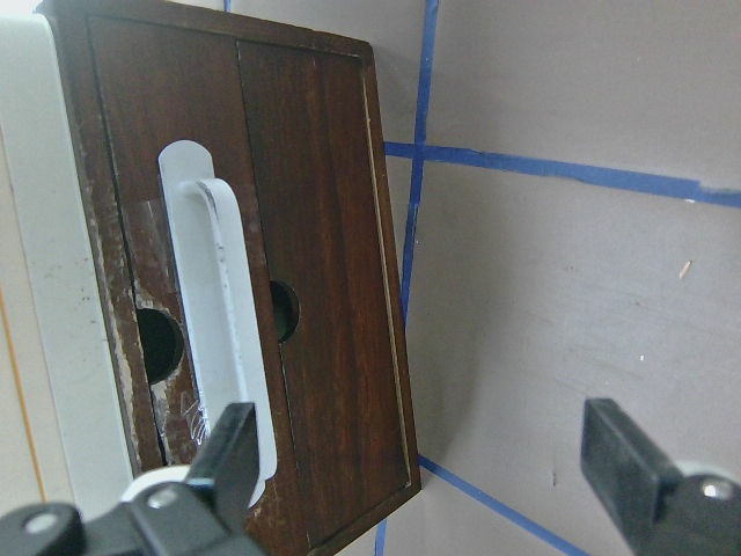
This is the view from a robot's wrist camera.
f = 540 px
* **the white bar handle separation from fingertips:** 0.153 m
